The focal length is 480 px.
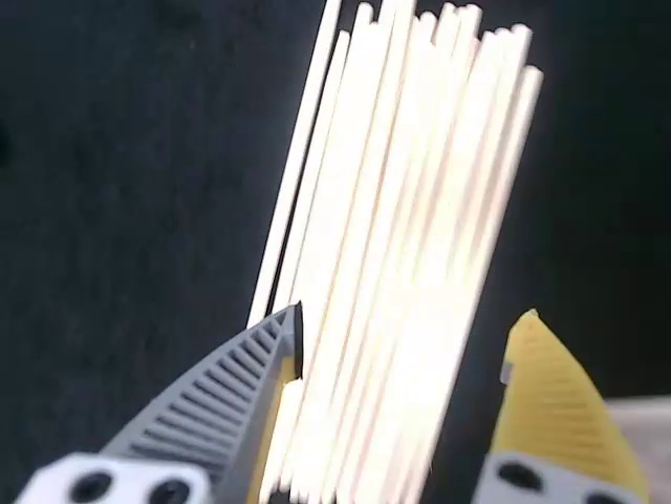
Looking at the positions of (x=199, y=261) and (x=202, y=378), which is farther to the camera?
(x=199, y=261)

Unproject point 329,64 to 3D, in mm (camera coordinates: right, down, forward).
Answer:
(2, -64, 169)

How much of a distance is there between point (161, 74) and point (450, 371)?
15.4 cm

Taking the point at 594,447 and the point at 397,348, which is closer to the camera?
the point at 594,447

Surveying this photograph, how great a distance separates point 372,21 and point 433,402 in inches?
5.62

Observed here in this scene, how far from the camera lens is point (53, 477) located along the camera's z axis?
0.069m

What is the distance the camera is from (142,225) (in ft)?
0.598

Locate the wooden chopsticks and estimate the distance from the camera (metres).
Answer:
(398, 210), 0.176 metres

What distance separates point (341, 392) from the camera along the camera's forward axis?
18.8 centimetres

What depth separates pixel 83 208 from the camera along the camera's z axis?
18.2cm

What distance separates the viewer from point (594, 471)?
7.7 centimetres

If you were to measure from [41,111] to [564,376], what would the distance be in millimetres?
189

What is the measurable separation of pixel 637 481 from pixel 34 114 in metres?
0.206

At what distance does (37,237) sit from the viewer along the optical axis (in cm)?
18.5

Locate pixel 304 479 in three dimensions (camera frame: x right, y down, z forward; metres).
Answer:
(-0.008, 0.093, 0.191)

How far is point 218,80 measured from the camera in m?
0.172

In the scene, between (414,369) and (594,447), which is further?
(414,369)

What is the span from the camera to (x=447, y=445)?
0.620 feet
